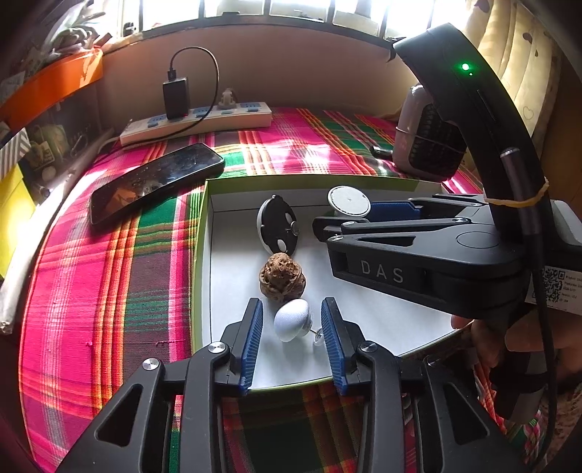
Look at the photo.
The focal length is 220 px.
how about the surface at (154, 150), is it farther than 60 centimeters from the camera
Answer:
nope
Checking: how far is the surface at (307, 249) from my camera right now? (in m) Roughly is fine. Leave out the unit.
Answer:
0.17
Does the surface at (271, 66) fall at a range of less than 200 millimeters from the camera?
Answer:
nope
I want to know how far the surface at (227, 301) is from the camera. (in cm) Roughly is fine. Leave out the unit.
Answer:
14
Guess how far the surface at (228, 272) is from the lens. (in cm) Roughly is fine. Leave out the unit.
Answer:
15
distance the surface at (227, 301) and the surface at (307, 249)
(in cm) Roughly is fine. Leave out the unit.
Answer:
7
